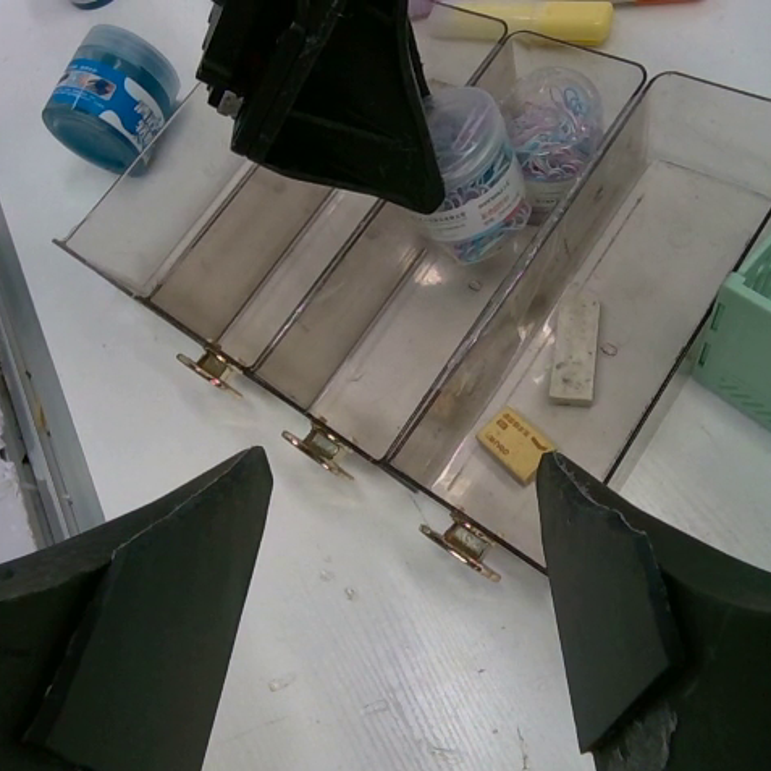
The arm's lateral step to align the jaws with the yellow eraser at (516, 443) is 5 cm right.
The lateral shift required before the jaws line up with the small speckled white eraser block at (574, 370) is 7 cm right.
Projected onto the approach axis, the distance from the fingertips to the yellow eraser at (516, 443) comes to 9 cm.
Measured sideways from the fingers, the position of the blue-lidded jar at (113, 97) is 20 cm left.
